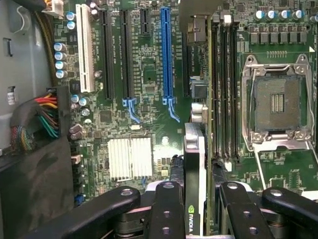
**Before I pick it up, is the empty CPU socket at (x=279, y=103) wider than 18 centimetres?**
no

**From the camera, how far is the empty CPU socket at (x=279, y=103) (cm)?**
27 centimetres.

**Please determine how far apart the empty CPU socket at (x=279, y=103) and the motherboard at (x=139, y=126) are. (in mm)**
Just about 153 millimetres.

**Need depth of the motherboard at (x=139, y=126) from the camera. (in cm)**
Its depth is about 27 centimetres.

